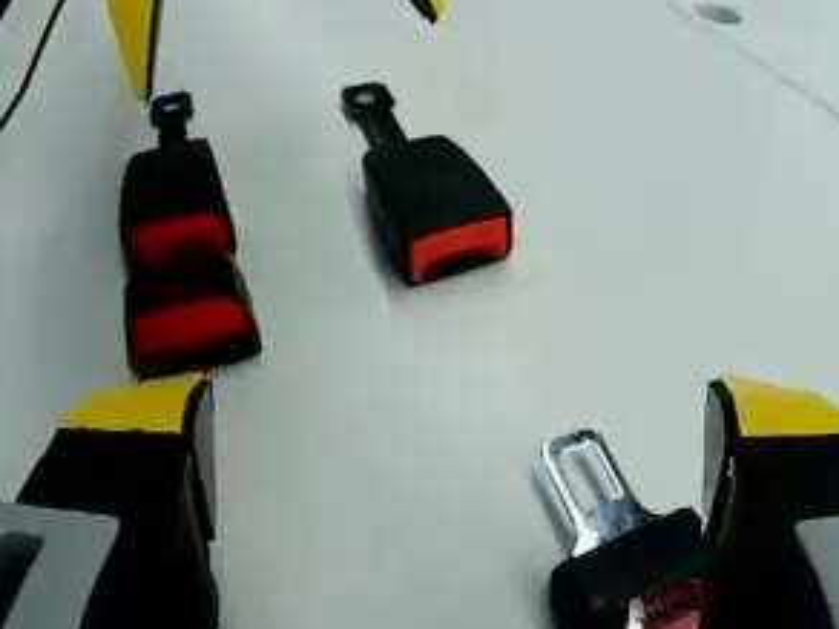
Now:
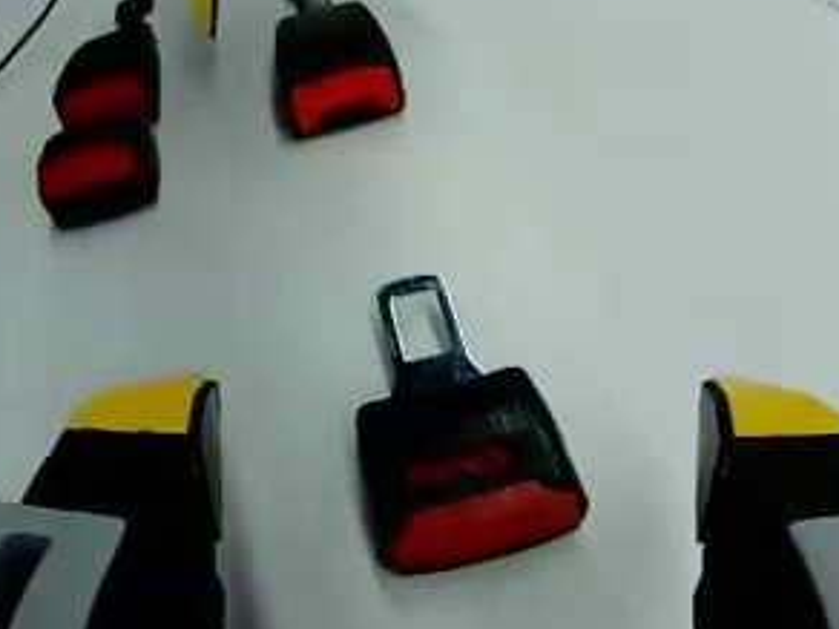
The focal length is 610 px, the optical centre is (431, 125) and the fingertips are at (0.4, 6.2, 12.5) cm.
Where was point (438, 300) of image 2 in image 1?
[599, 450]
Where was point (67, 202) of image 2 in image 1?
[159, 356]
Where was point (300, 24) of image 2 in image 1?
[387, 159]
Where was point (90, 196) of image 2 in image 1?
[187, 352]
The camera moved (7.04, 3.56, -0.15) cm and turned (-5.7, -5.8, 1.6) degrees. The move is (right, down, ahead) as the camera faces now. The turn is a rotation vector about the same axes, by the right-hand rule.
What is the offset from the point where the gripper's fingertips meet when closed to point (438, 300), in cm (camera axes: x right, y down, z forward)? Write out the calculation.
Same point in image 1: (599, 450)
Lens distortion: too large to triangulate
Depth ≈ 18.1 cm
Right of the camera = (x - centre x) × depth / focal length = (438 - 431) × 18.1 / 610 = 0.2 cm
Down from the camera = (y - centre y) × depth / focal length = (300 - 125) × 18.1 / 610 = 5.2 cm
From the fingertips = (right, down, depth) - fingertips = (0.2, 5.2, 18.1) - (0.4, 6.2, 12.5) = (-0.2, -1.0, 5.6) cm
Between the fingers? no
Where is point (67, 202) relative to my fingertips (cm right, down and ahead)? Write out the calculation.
Same point in image 1: (159, 356)
Lens distortion: too large to triangulate
Depth ≈ 21.4 cm
Right of the camera ≈ -14.7 cm
Down from the camera ≈ 3.1 cm
From the fingertips = (right, down, depth) - fingertips = (-14.7, 3.1, 21.4) - (0.4, 6.2, 12.5) = (-15.1, -3.1, 8.9) cm
Between the fingers? no
